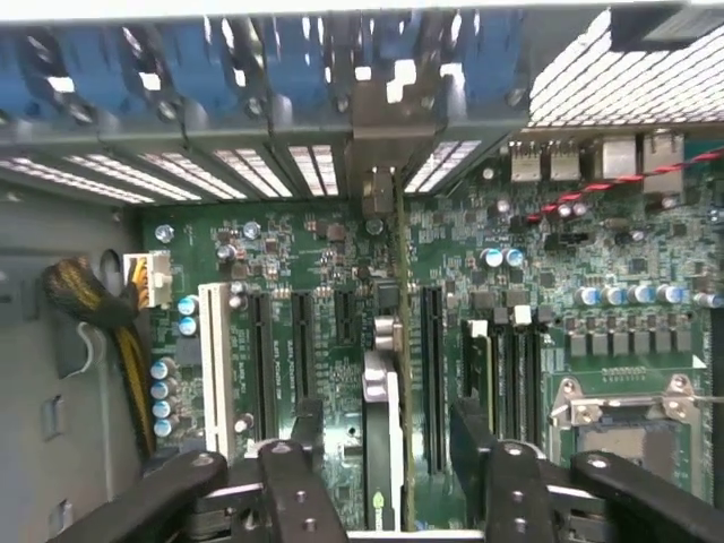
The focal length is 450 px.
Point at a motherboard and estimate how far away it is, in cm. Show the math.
Location: (559, 304)
Endpoints: (153, 352), (710, 323)
Size in pixels = sqrt((710 - 153)**2 + (352 - 323)**2) = 558 px
Actual size ~ 27.4 cm
Distance from the camera = focal length * actual size / size in pixels = 450 * 27.4 / 558 = 22.1 cm
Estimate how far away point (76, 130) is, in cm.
10.4
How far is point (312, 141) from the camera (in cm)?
11.6
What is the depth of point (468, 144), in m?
0.124
